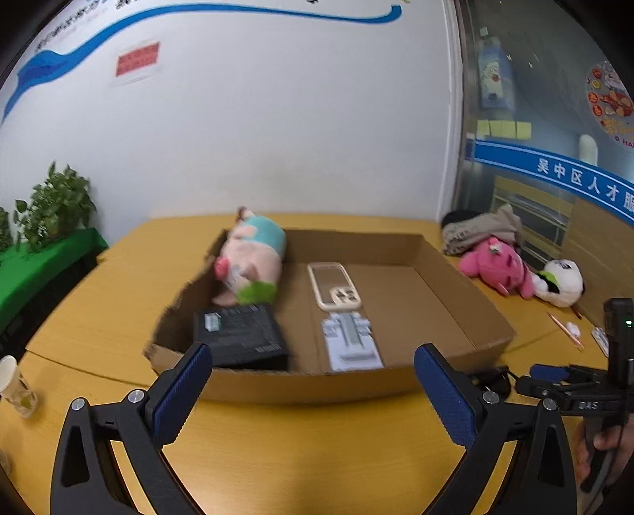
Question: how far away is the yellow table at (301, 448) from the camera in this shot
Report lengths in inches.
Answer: Roughly 7.6 in.

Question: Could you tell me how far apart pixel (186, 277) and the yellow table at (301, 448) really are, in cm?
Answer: I get 40.1 cm.

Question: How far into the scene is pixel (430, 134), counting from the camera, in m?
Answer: Its depth is about 0.853 m.

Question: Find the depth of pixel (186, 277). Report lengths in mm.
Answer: Roughly 459 mm from the viewpoint.

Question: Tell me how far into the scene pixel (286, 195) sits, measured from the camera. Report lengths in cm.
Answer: 92.0 cm from the camera.

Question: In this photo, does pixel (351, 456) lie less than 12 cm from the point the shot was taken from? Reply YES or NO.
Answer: NO

